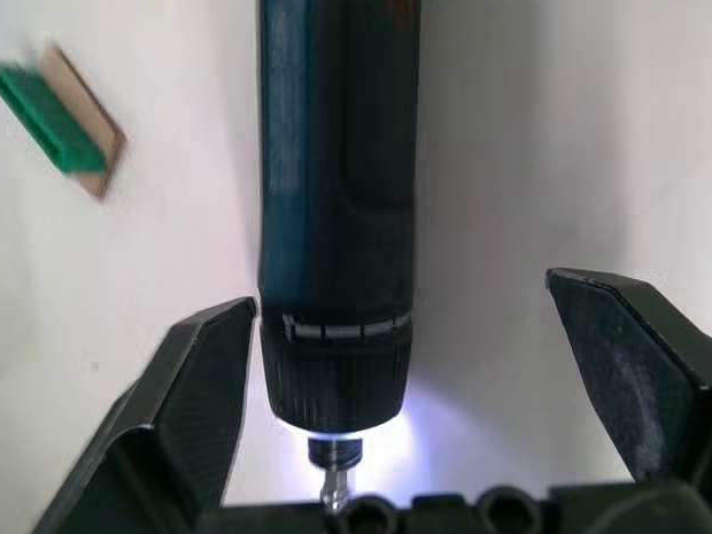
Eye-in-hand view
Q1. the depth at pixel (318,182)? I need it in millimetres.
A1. 91 mm

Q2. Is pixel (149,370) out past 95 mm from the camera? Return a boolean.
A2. false

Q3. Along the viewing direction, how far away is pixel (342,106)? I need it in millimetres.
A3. 88 mm

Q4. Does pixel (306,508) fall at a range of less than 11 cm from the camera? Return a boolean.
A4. true

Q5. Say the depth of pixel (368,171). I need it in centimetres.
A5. 9.2 cm

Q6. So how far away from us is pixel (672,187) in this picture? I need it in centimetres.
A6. 10.0 cm

